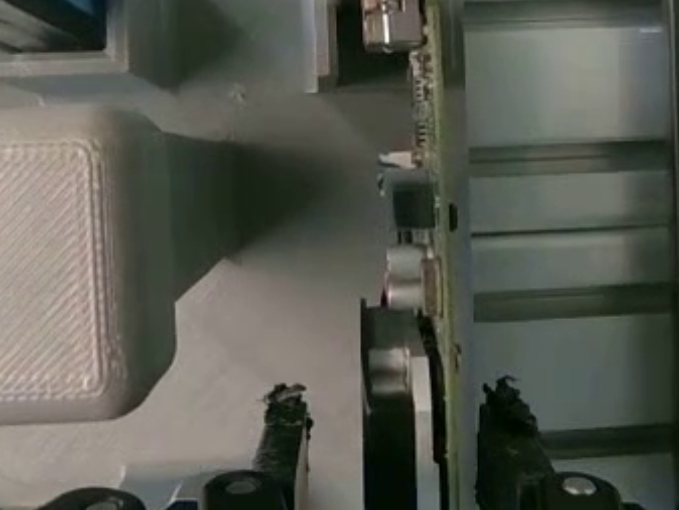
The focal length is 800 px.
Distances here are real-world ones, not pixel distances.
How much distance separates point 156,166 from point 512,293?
156 mm

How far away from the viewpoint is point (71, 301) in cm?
7.0

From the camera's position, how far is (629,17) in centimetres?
20.9

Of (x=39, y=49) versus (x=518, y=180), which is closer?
(x=39, y=49)

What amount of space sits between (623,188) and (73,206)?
0.584 feet

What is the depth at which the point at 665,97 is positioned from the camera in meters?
0.212

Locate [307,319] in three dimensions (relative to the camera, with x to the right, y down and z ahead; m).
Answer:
(-0.008, 0.017, 0.214)

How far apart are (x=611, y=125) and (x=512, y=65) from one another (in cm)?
3.2

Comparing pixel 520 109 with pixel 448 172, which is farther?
pixel 520 109

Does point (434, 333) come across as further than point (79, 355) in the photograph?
Yes

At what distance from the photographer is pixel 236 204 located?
210 millimetres

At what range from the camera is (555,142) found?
0.701 feet

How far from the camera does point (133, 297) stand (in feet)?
0.239

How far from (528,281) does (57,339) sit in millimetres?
167

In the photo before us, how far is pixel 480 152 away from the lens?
0.703ft

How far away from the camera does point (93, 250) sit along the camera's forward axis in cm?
7.0

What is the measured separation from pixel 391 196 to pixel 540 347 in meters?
0.099

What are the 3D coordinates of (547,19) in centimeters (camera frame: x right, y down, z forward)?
(5.7, -6.4, 21.0)

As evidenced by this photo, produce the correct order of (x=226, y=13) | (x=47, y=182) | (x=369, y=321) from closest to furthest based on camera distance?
(x=47, y=182) < (x=369, y=321) < (x=226, y=13)

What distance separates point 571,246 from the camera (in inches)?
8.55

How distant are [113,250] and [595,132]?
0.172m

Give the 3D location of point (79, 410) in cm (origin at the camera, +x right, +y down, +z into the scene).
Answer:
(-2.3, 1.4, 7.2)

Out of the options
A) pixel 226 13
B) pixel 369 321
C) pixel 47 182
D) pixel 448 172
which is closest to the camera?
pixel 47 182
